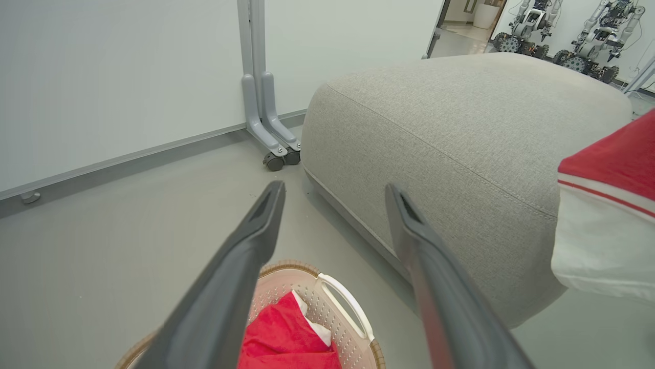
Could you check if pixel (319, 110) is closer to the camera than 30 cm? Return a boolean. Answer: False
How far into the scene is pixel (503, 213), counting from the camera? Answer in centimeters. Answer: 31.7 cm.
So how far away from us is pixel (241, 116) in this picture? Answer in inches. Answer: 32.0 in.
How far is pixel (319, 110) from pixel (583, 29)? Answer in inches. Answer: 151.3 in.
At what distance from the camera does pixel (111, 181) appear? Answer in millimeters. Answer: 669 mm.
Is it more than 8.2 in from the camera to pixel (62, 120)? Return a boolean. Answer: True
